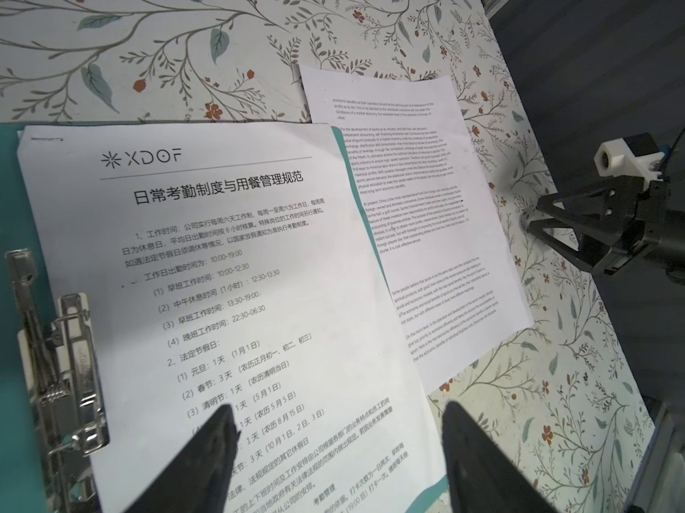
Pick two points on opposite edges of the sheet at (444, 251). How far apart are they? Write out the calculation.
Physical size ≈ 29.7 cm
Edge pixels: (372, 78), (486, 351)
Size in the image = sqrt((486 - 372)^2 + (351 - 78)^2) = 296 px
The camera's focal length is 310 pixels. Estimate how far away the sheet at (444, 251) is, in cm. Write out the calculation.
Distance = focal length * physical size / size in the image = 310 * 29.7 / 296 = 31.1 cm
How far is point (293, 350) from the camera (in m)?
0.215
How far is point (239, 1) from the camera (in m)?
0.268
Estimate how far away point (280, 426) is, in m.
0.199
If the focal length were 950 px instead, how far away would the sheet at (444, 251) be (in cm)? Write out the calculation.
Distance = focal length * physical size / size in the image = 950 * 29.7 / 296 = 95.3 cm
